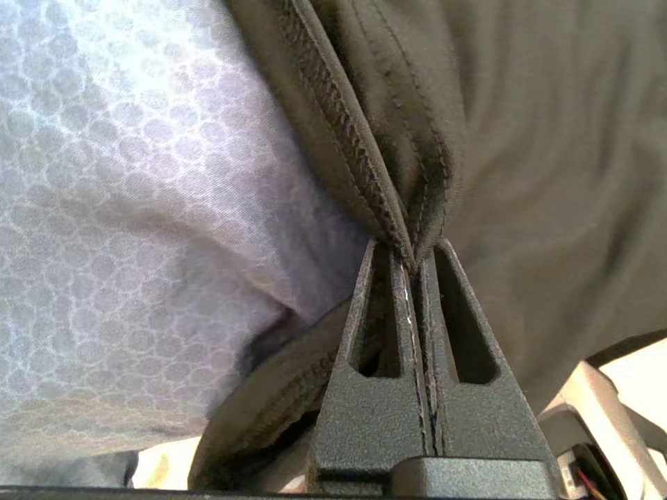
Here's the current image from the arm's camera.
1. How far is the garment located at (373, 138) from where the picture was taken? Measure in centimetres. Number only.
11.2
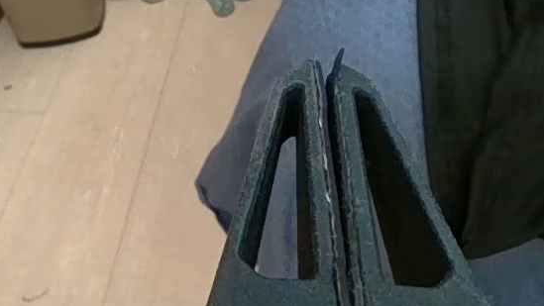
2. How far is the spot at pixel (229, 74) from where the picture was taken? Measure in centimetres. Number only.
121.6
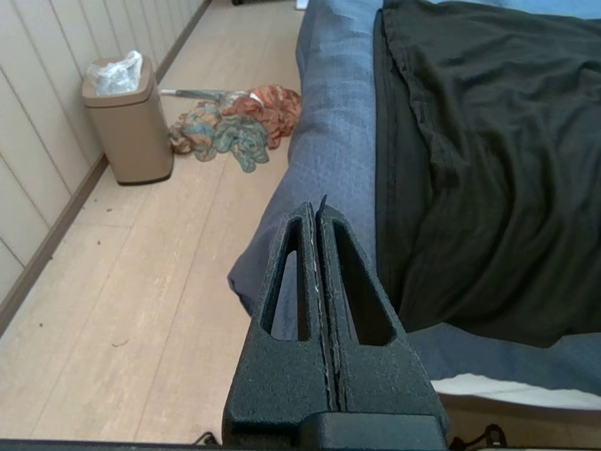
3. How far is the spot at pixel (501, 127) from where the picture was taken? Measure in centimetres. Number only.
39.7
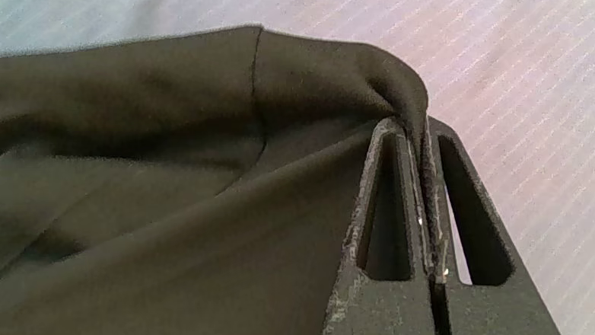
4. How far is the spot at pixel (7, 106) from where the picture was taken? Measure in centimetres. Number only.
17.6
